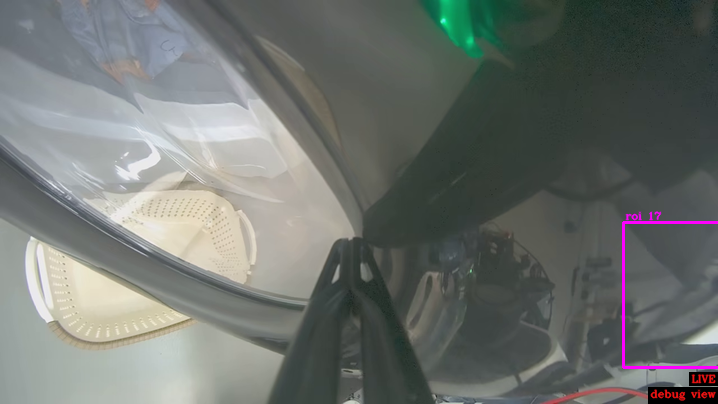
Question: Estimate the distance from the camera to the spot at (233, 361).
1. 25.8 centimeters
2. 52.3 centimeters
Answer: 2

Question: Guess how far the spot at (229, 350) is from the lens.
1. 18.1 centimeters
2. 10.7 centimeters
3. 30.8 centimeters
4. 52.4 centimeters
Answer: 4

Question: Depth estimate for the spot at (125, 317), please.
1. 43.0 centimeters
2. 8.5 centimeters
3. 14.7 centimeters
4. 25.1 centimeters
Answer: 1

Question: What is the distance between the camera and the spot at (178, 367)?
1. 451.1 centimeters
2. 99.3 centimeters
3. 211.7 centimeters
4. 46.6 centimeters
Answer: 4

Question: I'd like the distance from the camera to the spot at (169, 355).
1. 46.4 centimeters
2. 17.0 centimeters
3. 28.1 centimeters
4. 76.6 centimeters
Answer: 1

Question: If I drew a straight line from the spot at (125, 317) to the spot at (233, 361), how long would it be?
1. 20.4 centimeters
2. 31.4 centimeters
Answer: 1

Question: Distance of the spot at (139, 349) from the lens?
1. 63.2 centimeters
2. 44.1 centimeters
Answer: 2

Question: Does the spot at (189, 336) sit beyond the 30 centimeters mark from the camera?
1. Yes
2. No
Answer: 1

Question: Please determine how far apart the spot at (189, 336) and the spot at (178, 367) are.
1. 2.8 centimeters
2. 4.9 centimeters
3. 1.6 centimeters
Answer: 2

